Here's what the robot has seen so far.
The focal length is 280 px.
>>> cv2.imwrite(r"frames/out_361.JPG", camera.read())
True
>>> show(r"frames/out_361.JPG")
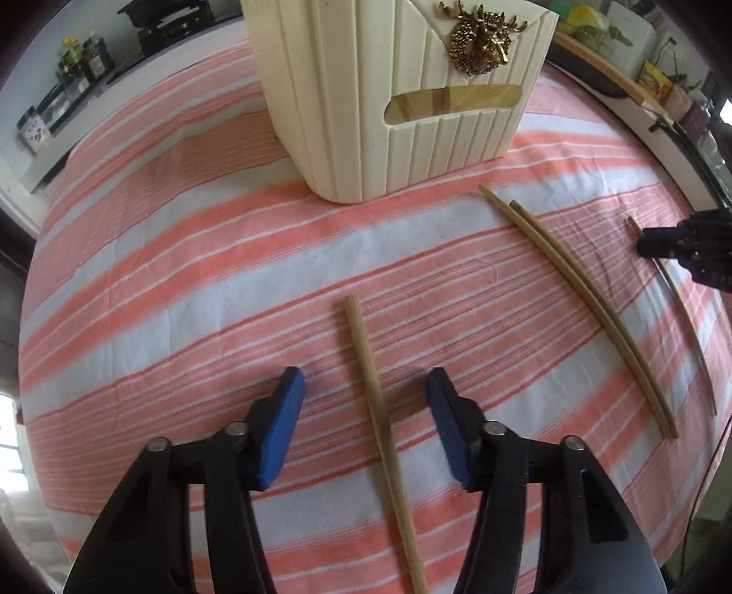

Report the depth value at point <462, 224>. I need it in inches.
5.8 inches
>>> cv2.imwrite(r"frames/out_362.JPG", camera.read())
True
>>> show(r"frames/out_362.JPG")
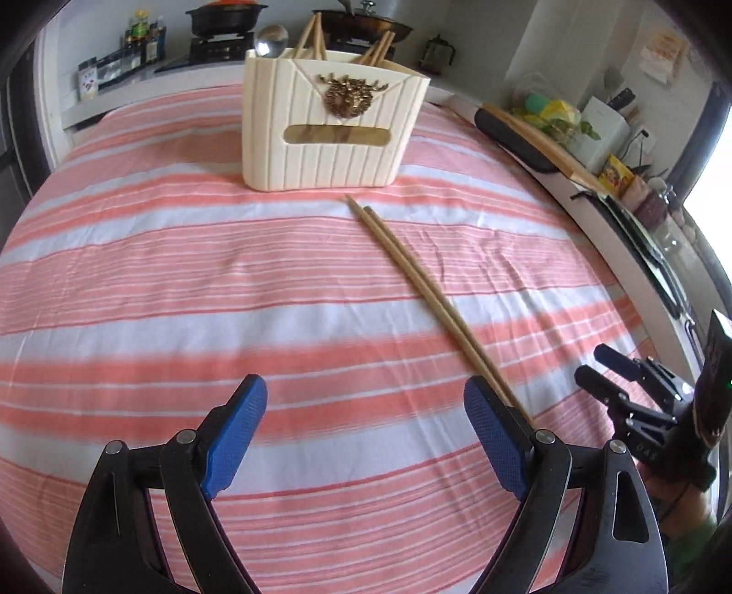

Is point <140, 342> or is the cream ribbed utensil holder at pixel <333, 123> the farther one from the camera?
the cream ribbed utensil holder at pixel <333, 123>
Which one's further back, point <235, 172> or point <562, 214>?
point <562, 214>
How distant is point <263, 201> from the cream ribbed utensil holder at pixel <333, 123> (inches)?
3.6 inches
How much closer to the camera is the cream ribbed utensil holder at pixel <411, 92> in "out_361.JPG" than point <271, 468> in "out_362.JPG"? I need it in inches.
0.9 inches
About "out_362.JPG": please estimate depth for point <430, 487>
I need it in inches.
5.1 inches
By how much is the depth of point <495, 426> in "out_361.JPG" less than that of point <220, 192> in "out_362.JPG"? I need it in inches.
5.8 inches
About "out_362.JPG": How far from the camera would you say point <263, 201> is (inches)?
8.9 inches
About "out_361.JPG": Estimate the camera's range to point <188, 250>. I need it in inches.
5.6 inches
